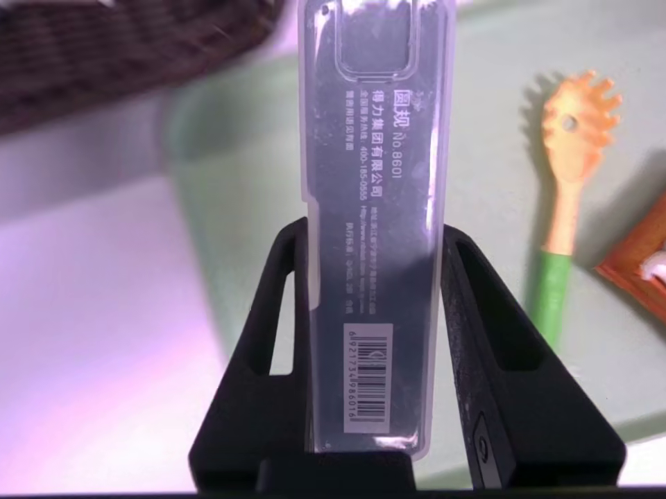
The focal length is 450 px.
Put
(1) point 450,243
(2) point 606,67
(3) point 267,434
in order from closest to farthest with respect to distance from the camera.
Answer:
(3) point 267,434 < (1) point 450,243 < (2) point 606,67

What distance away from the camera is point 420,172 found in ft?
0.46

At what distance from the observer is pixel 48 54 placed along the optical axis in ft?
0.79

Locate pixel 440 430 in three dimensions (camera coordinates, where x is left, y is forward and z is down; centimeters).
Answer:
(-6.3, 26.1, 10.7)

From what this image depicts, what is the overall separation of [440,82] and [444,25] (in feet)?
0.06

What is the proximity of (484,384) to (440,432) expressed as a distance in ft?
0.60

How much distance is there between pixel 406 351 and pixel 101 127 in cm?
21.9

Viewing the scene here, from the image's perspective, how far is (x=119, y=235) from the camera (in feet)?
0.86

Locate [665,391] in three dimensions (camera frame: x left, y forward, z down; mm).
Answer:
(-196, 258, 84)

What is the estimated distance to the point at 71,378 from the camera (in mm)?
267

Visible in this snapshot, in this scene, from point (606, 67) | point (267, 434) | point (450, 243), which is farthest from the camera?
point (606, 67)

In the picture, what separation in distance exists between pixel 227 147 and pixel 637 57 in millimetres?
240

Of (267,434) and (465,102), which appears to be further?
(465,102)

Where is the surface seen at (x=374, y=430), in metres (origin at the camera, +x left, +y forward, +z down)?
(-0.015, 0.158, 0.064)

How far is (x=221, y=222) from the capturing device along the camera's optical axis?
0.852 feet

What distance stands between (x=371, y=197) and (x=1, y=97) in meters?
0.23

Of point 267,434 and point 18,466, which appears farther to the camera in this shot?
point 18,466

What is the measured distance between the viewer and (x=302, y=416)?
0.09 metres

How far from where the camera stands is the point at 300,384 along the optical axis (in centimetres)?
10.0

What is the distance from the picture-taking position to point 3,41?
0.786ft

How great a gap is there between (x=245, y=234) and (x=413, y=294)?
136 mm

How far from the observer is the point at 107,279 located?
0.26 metres
